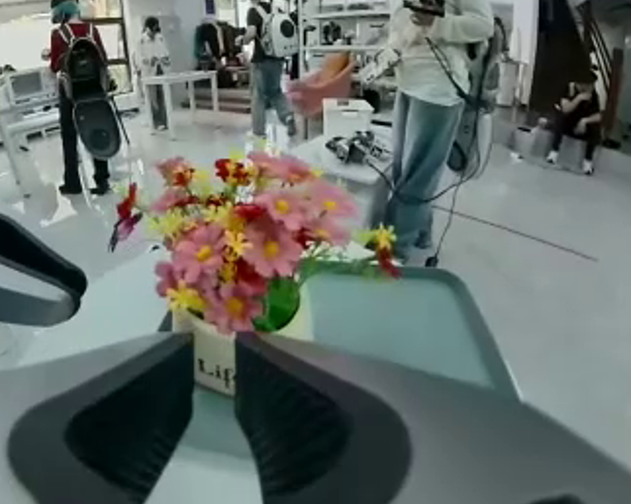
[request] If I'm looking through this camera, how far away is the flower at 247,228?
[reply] 16.4 cm
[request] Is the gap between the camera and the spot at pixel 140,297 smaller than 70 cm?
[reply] yes
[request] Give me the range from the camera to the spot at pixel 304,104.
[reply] 300.2 cm
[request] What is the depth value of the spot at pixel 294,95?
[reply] 296.0 cm
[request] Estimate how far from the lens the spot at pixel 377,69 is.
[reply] 112.4 cm
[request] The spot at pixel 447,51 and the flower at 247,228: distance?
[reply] 117.0 cm
